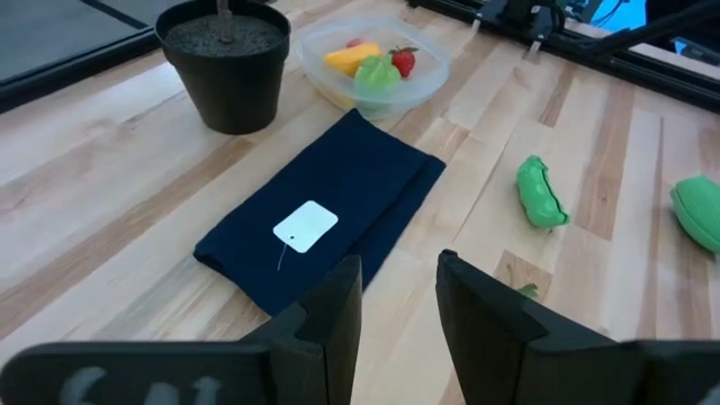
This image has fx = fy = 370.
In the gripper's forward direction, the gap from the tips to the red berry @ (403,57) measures 0.419 metres.
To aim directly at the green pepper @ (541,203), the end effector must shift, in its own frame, down.
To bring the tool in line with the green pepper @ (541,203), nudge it right.
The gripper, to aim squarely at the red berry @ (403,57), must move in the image up.
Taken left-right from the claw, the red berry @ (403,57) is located 0.041 metres right.
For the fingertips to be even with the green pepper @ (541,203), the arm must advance 0.225 metres.
